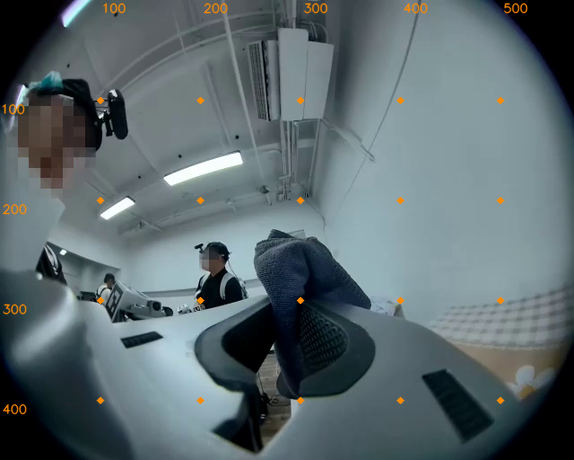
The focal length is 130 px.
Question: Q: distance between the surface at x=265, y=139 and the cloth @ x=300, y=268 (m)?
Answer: 2.50

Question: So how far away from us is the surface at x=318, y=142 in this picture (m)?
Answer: 1.91

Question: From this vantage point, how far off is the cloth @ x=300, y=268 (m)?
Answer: 0.10

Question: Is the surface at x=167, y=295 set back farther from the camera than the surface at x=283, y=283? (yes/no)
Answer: yes

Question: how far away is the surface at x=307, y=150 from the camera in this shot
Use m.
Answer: 2.22

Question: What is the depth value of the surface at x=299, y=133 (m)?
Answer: 1.97

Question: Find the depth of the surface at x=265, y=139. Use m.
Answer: 2.04

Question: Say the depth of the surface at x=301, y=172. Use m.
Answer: 2.65

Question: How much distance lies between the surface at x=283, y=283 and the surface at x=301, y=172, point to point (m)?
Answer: 2.84

